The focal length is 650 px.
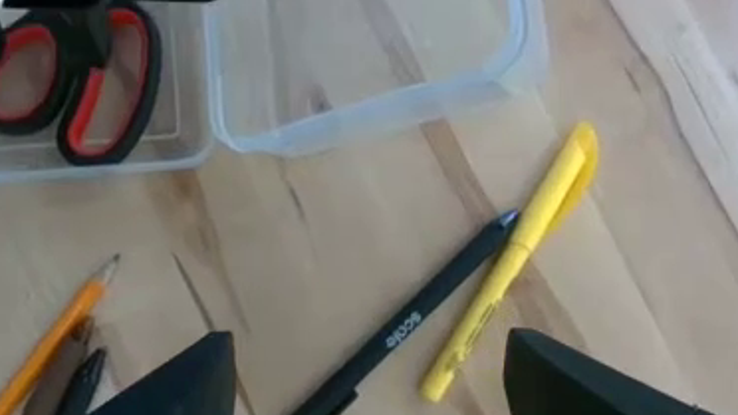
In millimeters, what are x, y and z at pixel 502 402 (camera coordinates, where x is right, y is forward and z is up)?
(56, 273, -83)

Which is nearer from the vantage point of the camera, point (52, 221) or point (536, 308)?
point (52, 221)

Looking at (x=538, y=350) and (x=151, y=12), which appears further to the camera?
(x=151, y=12)

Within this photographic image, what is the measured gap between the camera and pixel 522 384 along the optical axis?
10.0 cm

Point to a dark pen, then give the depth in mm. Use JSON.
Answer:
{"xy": [70, 394], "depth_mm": 242}

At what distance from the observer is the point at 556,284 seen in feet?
0.94

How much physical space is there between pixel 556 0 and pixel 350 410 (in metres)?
0.21

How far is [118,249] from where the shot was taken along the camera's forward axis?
259 mm

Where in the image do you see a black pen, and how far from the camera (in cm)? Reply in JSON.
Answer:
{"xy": [391, 342], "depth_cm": 26.5}

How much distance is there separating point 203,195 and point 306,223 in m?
0.04

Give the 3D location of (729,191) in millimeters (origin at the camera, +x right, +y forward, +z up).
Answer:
(164, 308, 7)

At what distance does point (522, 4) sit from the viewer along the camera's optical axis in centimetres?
30.9

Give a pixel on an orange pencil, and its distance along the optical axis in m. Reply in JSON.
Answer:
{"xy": [32, 378], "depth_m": 0.241}

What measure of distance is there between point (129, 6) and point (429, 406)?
0.21m

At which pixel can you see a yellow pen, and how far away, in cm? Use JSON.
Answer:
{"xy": [516, 257], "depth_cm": 27.8}

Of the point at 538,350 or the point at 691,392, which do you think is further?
the point at 691,392

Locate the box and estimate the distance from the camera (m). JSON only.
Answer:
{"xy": [169, 136], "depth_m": 0.271}

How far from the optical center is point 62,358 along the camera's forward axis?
9.56 inches

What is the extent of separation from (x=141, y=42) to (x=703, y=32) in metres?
0.26

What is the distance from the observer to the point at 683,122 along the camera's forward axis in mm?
311

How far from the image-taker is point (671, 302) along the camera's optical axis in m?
0.29

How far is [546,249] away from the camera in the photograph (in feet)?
0.95
